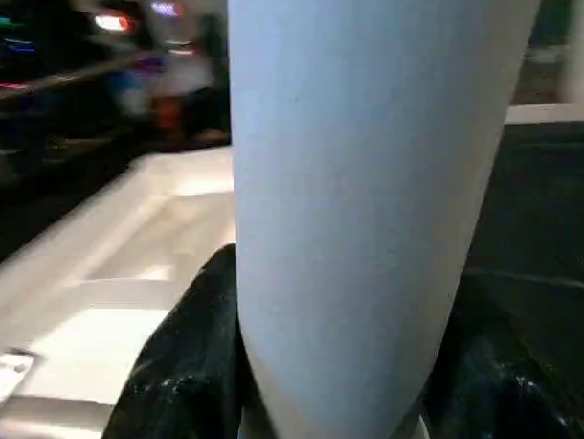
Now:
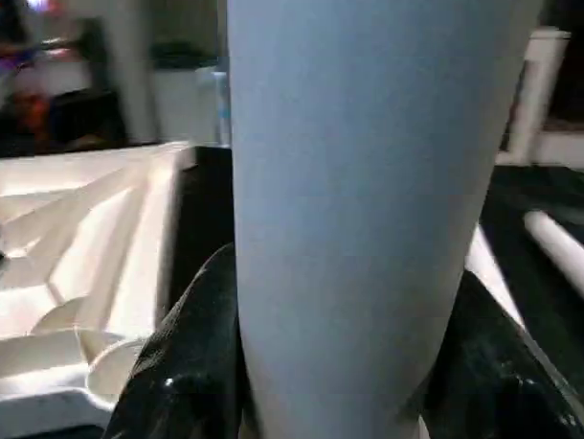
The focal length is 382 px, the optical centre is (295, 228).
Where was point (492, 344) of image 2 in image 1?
on the gripper
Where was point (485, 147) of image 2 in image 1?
on the gripper
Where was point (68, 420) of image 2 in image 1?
out of view
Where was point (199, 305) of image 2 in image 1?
on the gripper
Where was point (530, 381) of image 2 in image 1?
on the gripper
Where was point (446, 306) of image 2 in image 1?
on the gripper
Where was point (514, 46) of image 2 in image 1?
on the gripper
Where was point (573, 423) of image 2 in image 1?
on the gripper
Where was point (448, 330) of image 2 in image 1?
on the gripper
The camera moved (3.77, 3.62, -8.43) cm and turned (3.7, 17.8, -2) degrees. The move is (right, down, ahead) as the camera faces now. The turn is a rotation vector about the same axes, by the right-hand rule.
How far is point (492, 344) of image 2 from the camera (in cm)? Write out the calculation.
Match in image 1: it moves with the camera, so can't triangulate
Depth by eye ≈ 6.1 cm
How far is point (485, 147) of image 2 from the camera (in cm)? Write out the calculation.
Match in image 1: it moves with the camera, so can't triangulate
Depth by eye ≈ 5.2 cm
